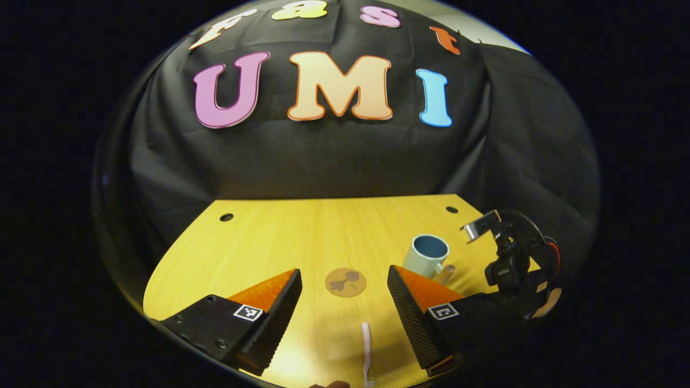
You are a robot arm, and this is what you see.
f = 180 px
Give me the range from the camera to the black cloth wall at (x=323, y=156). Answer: 594 millimeters
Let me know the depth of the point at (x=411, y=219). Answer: 566 millimeters
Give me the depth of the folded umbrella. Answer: no folded umbrella visible
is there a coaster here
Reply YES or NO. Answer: YES
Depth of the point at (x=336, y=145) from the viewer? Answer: 579 millimeters
